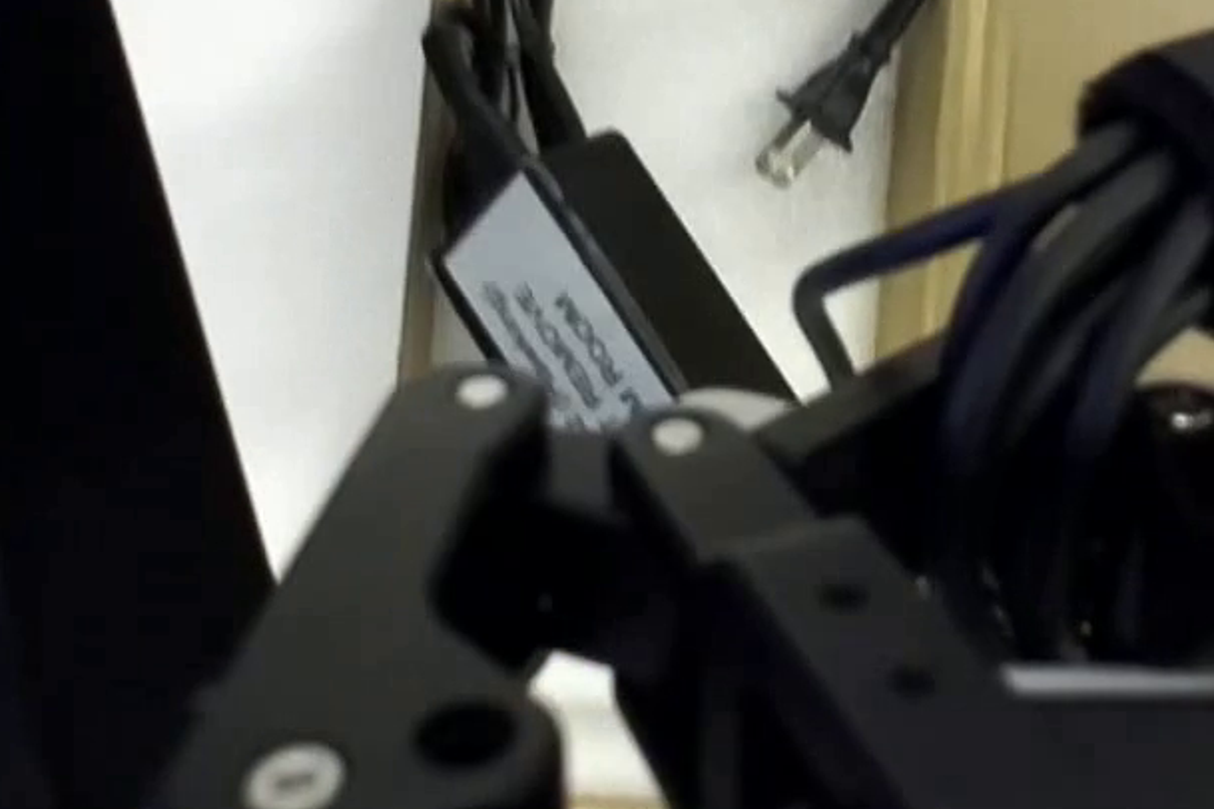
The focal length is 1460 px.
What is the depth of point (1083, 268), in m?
0.136
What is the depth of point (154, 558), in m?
0.688
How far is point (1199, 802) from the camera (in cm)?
8.3
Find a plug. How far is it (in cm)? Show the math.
Position in the image: (822, 102)
Opposite edges: (788, 187), (845, 46)
Span in the image = √((845 - 788)² + (187 - 46)²) = 152 px
Actual span ≈ 4.1 cm
Distance = focal length · actual span / span in the image = 1460 · 4.1 / 152 = 39.4 cm
